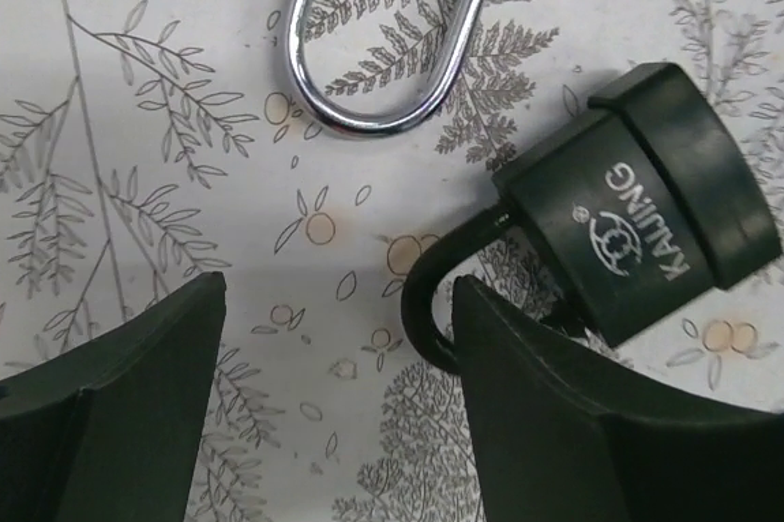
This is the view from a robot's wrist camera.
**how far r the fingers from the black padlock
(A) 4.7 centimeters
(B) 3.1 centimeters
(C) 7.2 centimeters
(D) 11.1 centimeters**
(C)

